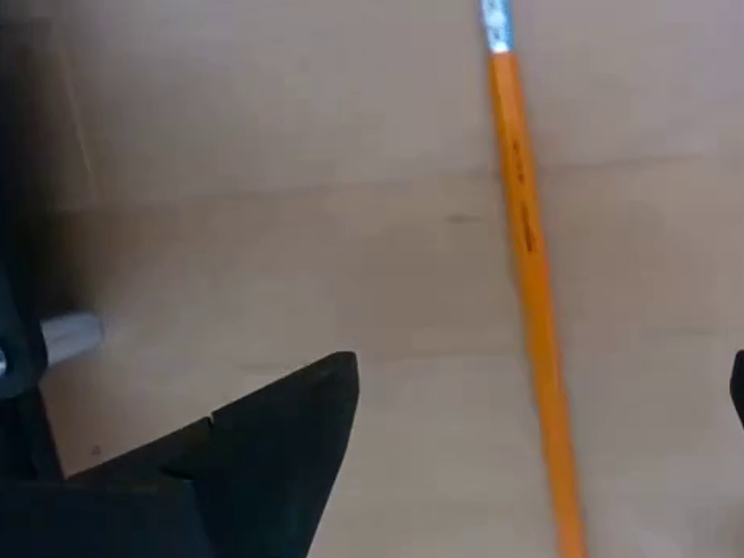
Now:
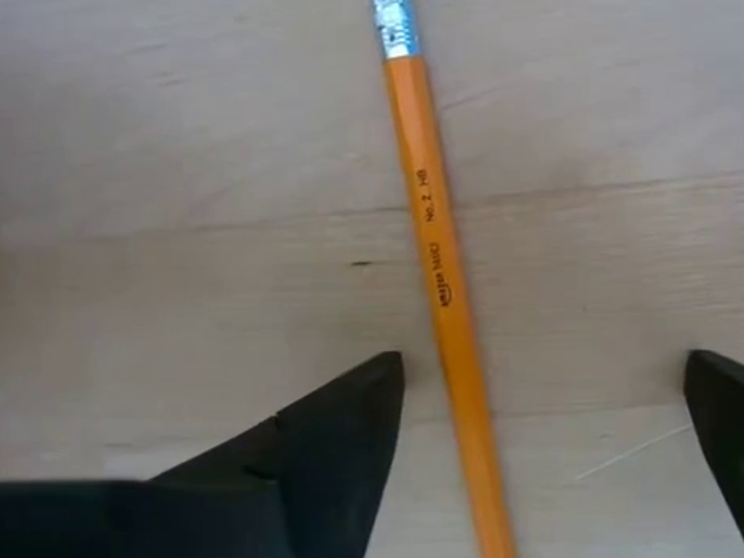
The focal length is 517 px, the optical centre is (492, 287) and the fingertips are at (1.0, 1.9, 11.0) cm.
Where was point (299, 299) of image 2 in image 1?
[406, 247]
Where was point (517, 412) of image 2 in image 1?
[580, 343]
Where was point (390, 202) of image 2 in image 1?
[485, 169]
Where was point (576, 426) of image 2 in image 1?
[627, 355]
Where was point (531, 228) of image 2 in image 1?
[597, 190]
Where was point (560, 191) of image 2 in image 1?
[623, 162]
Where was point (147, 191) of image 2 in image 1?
[274, 161]
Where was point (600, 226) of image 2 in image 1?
[649, 190]
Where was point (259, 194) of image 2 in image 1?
[375, 162]
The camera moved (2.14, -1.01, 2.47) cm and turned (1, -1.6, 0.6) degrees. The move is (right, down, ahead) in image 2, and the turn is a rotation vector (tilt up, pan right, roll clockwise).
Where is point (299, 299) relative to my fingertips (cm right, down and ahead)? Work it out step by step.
Same point in image 1: (406, 247)
Lens distortion: small
Corrected for the turn = (406, 247) rotated by (-1, 1.6, -0.6) degrees = (421, 257)
Shift in x = 421 - 299 = 122 px
Pixels from centre = 421 - 492 = -71 px
Depth = (focal length * move right - pixels from centre * move ahead) / shift = (517 * 2.14 - (-71) * 2.47) / 122 = (1106.38 - (-175.37)) / 122 = 1281.75 / 122 = 10.5 cm
Right of the camera = (x - centre x) * depth / focal length = (299 - 492) * 10.5 / 517 = -3.9 cm
Down from the camera = (y - centre y) * depth / focal length = (299 - 287) * 10.5 / 517 = 0.2 cm
From the fingertips = (right, down, depth) - fingertips = (-3.9, 0.2, 10.5) - (1.0, 1.9, 11.0) = (-4.9, -1.7, -0.5) cm
If I closed now, would that point be between the fingertips? maybe
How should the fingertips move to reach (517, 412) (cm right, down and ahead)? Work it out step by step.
Same point in image 1: (580, 343)
Lens distortion: small
Corrected for the turn = (580, 343) rotated by (-1, 1.6, -0.6) degrees = (596, 351)
Shift in x = 596 - 517 = 79 px
Pixels from centre = 596 - 492 = 104 px
Depth = (focal length * move right - pixels from centre * move ahead) / shift = (517 * 2.14 - 104 * 2.47) / 79 = (1106.38 - 256.88) / 79 = 849.5 / 79 = 10.8 cm
Right of the camera = (x - centre x) * depth / focal length = (517 - 492) * 10.8 / 517 = 0.5 cm
Down from the camera = (y - centre y) * depth / focal length = (412 - 287) * 10.8 / 517 = 2.6 cm
From the fingertips = (right, down, depth) - fingertips = (0.5, 2.6, 10.8) - (1.0, 1.9, 11.0) = (-0.5, 0.7, -0.2) cm
If I closed now, would that point be between the fingertips? yes
